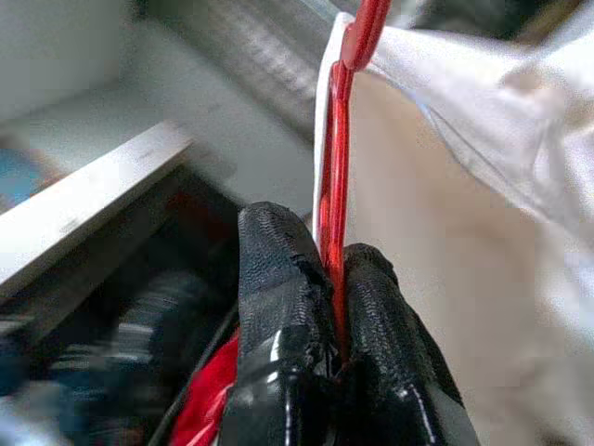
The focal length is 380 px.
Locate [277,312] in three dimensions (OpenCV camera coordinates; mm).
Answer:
(-3, 15, 61)

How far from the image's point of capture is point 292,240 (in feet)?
0.241

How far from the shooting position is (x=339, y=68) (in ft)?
0.283

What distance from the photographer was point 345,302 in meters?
0.073

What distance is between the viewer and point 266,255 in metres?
0.072

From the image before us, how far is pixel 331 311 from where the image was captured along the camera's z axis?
0.206 ft

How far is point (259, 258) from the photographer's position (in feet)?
0.238

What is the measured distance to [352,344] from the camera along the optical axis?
0.065 metres

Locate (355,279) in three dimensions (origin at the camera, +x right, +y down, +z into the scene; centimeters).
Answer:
(1.1, 1.2, 7.3)

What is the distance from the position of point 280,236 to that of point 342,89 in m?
0.038

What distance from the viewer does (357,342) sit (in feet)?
0.206

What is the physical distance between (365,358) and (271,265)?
0.023m

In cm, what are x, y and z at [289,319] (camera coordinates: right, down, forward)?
(-0.1, 1.6, 5.9)

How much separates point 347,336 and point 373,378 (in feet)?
0.035

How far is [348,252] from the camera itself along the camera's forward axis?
0.274 feet
